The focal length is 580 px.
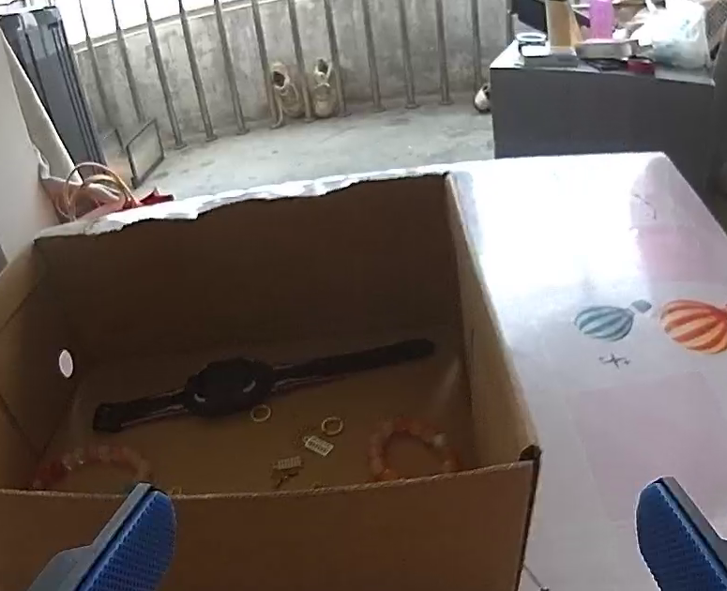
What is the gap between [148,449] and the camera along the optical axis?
0.34 m

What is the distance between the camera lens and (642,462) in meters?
0.26

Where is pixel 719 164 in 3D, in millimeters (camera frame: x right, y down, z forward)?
(910, -356, 1272)

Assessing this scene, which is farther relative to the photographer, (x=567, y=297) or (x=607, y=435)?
(x=567, y=297)

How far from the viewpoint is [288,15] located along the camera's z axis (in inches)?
76.46

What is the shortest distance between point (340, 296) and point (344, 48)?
1882 mm

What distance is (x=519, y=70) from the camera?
46.68 inches

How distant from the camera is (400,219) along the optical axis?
361mm

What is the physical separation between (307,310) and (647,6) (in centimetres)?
137.8

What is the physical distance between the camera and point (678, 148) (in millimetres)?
1134

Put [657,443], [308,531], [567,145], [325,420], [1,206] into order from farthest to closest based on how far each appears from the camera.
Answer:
[567,145] > [1,206] > [325,420] > [657,443] > [308,531]

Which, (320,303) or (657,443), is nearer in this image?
(657,443)

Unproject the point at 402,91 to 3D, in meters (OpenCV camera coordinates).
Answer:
(0.142, -0.787, 2.134)

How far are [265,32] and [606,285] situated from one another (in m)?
1.94

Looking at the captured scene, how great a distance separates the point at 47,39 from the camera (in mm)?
1311

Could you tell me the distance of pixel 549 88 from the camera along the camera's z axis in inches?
46.40

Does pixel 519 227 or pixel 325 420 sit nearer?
pixel 325 420

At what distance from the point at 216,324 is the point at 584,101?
1.06m

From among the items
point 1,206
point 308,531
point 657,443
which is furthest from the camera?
point 1,206

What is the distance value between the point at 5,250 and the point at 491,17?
178.7 cm

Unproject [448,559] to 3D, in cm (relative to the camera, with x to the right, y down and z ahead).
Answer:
(3.0, 9.4, 19.1)

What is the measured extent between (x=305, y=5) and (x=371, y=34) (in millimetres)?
271

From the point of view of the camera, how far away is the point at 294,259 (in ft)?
1.23
